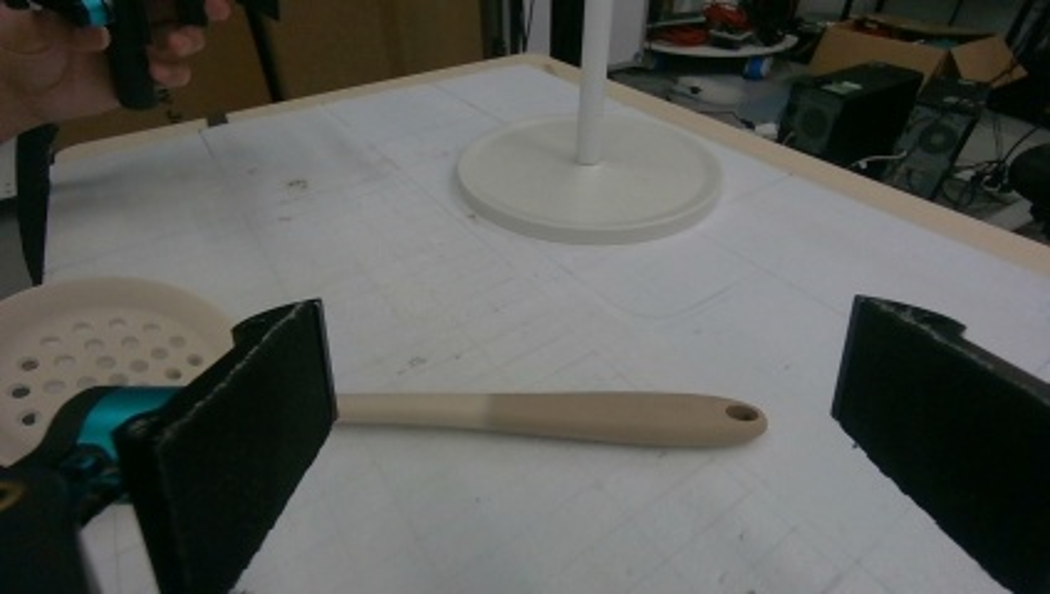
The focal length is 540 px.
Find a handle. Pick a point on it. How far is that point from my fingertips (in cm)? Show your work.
Where the fingertips would meet: pixel (567, 327), depth: about 11.2 cm
Handle: pixel (664, 419), depth: about 22.3 cm
Forward = object depth - fingertip depth = 22.3 - 11.2 = 11.1 cm
Right of the fingertips: about 4.9 cm
Down from the fingertips: about 4.5 cm
Total distance = sqrt(forward^2 + right^2 + down^2) = sqrt(11.1^2 + 4.9^2 + 4.5^2) = 12.9 cm
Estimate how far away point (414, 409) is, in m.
0.237
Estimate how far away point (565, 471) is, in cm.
22.2
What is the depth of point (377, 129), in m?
0.521
